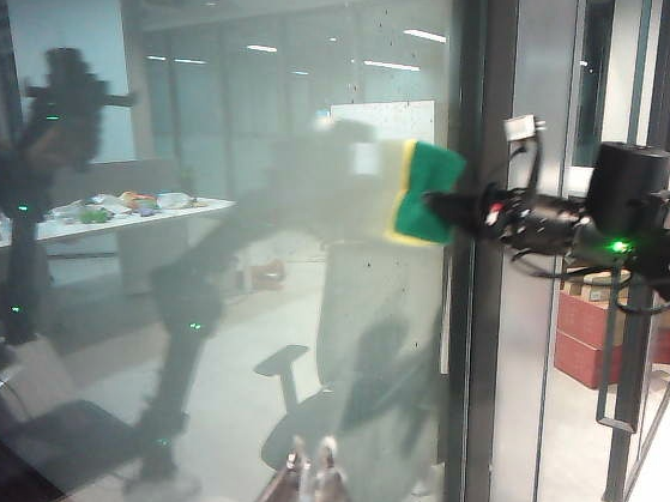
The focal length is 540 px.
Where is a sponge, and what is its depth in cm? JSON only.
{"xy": [432, 168], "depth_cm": 59.1}
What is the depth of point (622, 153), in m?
0.479
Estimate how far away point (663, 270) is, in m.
0.470
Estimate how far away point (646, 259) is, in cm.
48.0
